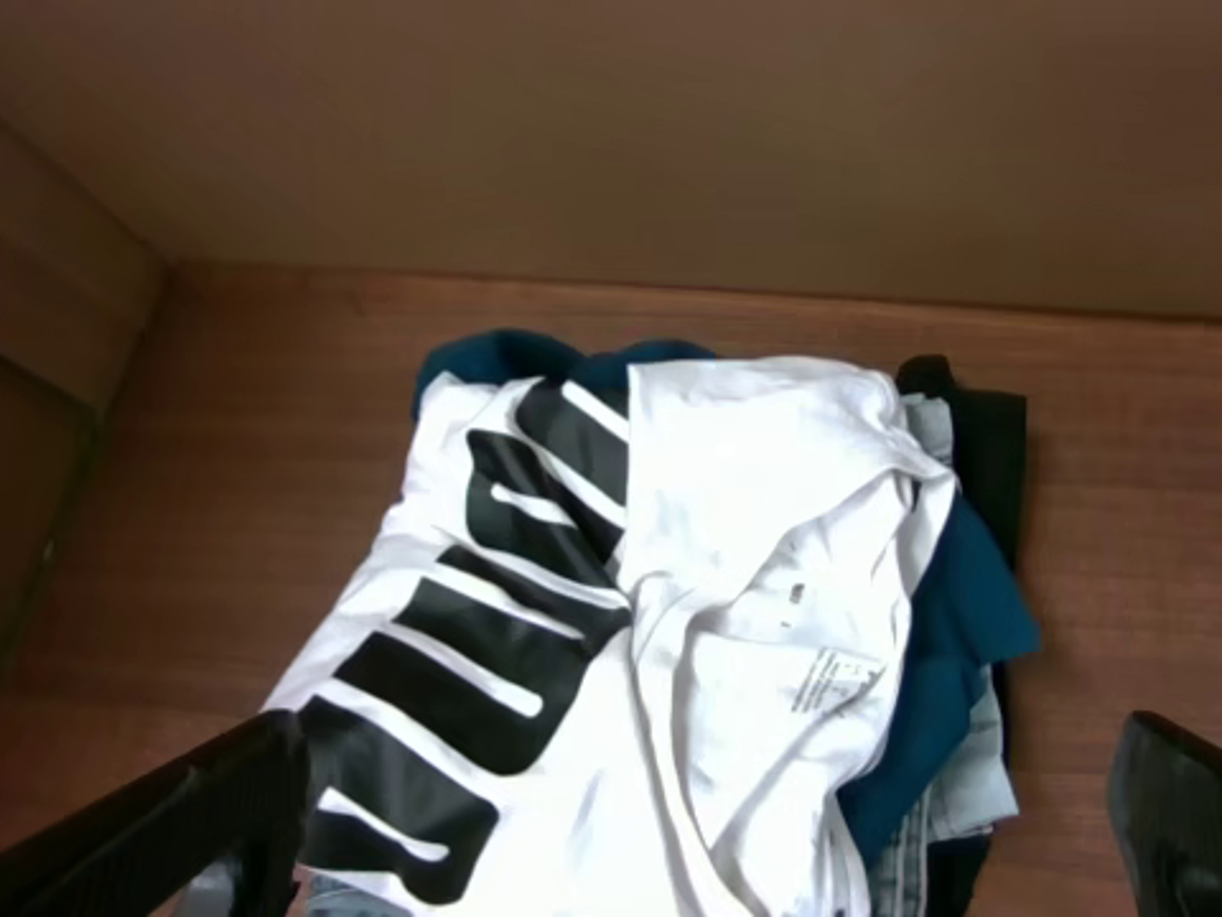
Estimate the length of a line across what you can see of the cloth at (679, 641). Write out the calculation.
Real span: about 21.3 cm
Edge pixels: (332, 612), (900, 661)
Span in the image = sqrt((900 - 332)^2 + (661 - 612)^2) = 570 px
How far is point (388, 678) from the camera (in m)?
0.278
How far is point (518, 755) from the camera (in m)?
0.257
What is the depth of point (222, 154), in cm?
42.3
